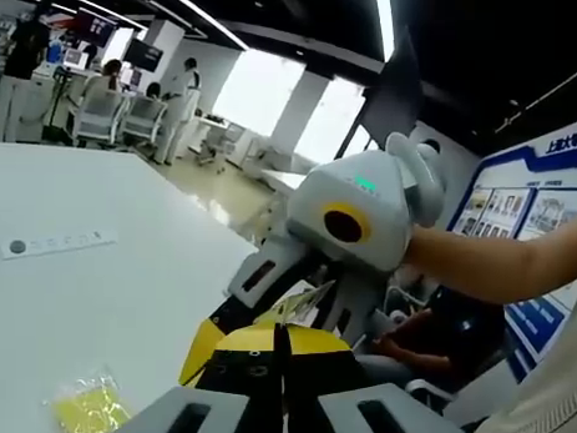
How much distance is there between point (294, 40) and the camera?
3957 millimetres

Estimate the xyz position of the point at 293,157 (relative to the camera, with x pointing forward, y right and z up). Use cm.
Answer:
(473.5, 9.3, 106.6)

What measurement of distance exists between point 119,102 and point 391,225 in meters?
2.852

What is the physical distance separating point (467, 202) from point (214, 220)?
4.183 meters

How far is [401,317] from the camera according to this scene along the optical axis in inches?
49.17

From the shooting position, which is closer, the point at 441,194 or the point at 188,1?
the point at 441,194

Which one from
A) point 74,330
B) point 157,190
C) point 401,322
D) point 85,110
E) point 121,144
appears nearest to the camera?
point 74,330

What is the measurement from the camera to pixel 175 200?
91.7 cm

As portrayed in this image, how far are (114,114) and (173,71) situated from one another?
4596mm

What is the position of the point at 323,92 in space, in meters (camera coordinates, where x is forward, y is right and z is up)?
(4.924, 0.726, 2.497)

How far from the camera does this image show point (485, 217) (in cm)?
265.6

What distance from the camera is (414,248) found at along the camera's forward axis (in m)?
0.229

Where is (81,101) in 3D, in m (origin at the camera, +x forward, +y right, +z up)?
(1.730, -1.944, 1.043)

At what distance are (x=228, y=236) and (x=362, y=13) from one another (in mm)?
3195

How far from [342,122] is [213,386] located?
17.237ft

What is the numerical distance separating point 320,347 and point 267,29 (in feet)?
17.737

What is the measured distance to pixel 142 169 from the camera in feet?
3.330

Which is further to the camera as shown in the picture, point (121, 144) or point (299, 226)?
point (121, 144)

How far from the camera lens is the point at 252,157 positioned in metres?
5.205

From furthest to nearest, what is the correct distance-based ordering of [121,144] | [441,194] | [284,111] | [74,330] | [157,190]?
[284,111] > [121,144] > [157,190] > [74,330] > [441,194]

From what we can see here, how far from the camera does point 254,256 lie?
17.5cm

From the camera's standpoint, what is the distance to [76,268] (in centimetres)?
39.1
